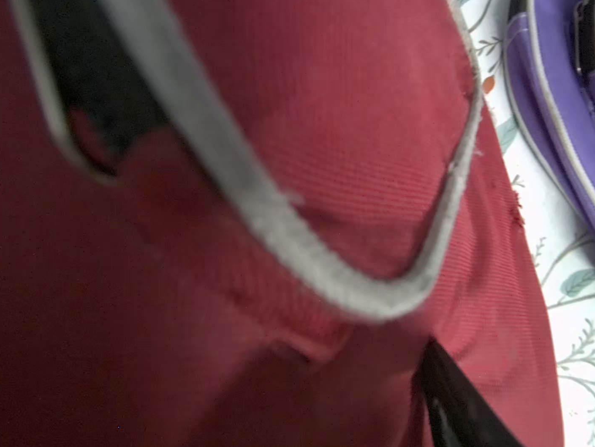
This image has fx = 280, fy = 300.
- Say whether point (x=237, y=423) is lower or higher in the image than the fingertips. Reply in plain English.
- Point (x=237, y=423) is lower in the image.
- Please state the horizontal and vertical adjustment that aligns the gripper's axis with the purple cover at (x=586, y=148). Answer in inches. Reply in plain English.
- To line the gripper up with the purple cover at (x=586, y=148) in its own frame, it should move 4.7 in right and 1.8 in up.
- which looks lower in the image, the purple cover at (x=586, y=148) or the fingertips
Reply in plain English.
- The fingertips are lower in the image.
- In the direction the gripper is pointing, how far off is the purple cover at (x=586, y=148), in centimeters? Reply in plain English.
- The remaining forward travel before the fingers are even with the purple cover at (x=586, y=148) is 7.0 cm.
